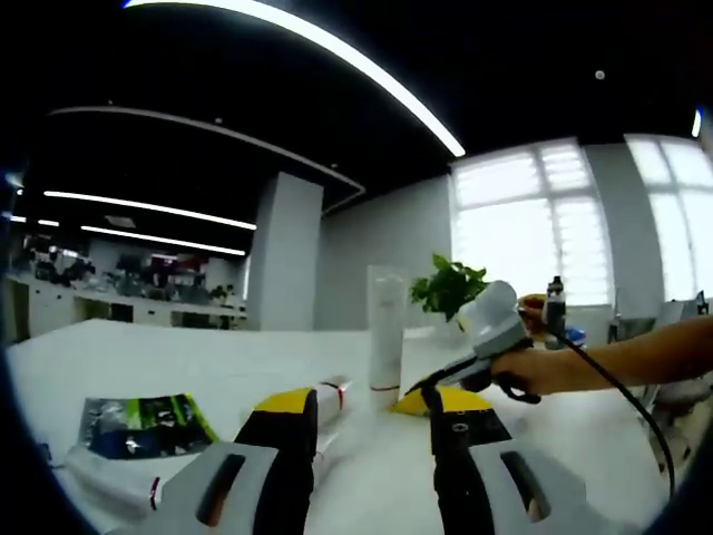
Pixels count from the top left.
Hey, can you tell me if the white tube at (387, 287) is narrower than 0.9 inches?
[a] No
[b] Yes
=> a
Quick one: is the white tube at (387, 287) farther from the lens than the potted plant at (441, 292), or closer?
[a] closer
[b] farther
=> a
